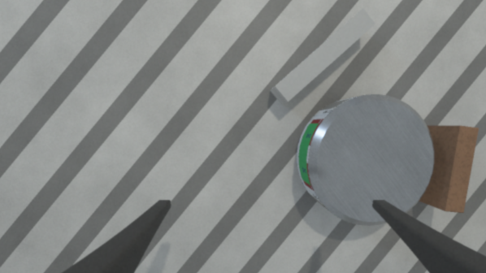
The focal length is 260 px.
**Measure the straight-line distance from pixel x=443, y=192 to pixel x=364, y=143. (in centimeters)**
7.1 cm

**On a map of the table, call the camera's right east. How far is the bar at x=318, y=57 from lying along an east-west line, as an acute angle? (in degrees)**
42°

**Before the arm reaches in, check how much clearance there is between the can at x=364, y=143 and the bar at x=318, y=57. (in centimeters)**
2.1 cm

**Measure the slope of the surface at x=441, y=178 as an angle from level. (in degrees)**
90°

